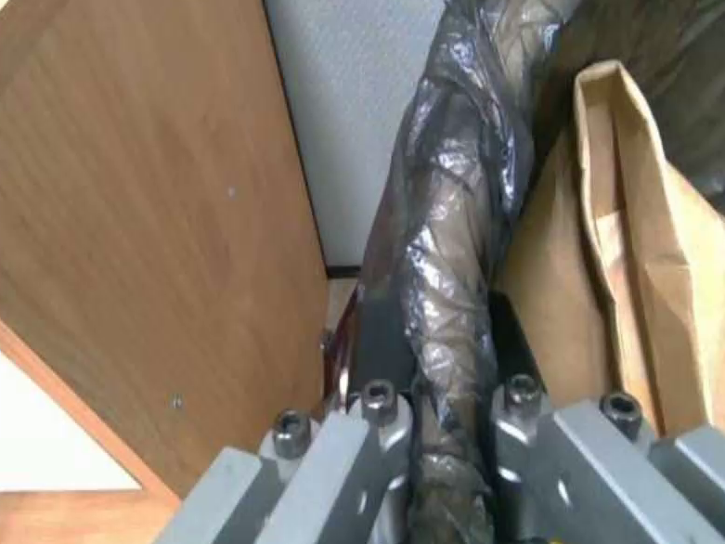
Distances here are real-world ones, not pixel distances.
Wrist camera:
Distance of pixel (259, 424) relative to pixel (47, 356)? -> 22.5 centimetres.
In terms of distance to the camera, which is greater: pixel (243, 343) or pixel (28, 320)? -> Pixel (243, 343).
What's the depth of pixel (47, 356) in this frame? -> 18.5 centimetres.
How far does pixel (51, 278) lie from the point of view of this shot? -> 18.8 centimetres.
